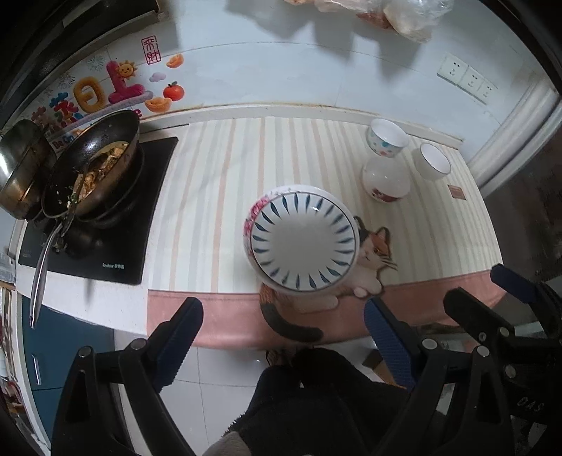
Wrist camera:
Compare the depth of pixel (343, 125) and pixel (169, 277). Which is farther?
Answer:
Pixel (343, 125)
how much further is pixel (328, 142) than pixel (196, 304) from the cam
(in cm)
Answer:
40.7 cm
What depth does the camera see pixel (347, 103) at? (in cm)
Answer:
49.8 cm
How far is pixel (370, 207) from me, looking through this camera? (in cm)
Answer:
43.8 cm
is pixel (324, 104) closer than 120 cm to the camera
(yes/no)
Answer:
Yes
